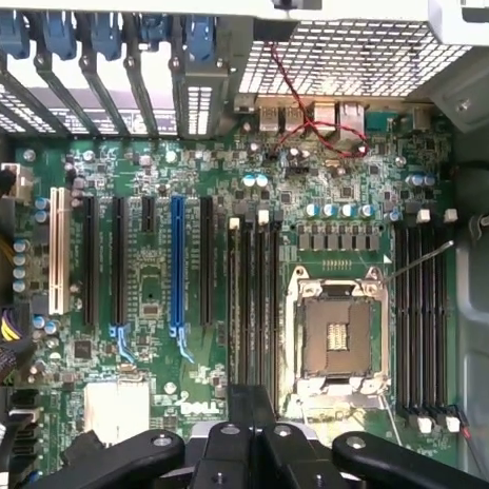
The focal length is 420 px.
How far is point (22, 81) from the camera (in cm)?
20.2
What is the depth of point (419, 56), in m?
0.216
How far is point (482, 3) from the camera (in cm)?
17.3
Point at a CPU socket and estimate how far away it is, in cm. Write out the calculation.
Location: (338, 343)
Endpoints: (335, 382), (337, 278)
Span in the image = √((337 - 335)² + (382 - 278)²) = 104 px
True span ≈ 7.6 cm
Distance = focal length × true span / span in the image = 420 × 7.6 / 104 = 30.7 cm
